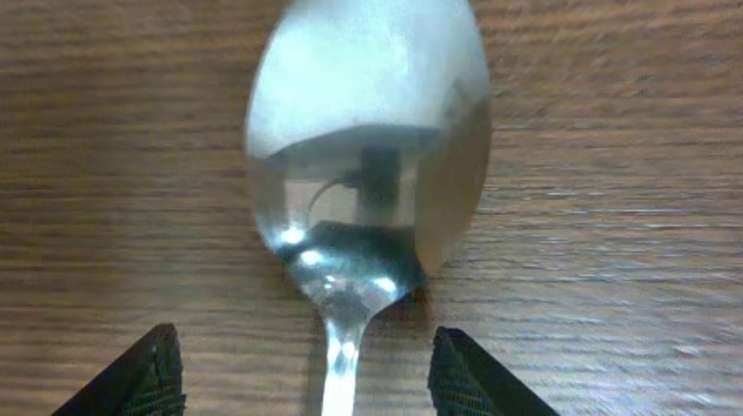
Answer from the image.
### What is the depth value of the spoon?
87 mm

### The spoon, relative to the gripper: left side or right side?
right

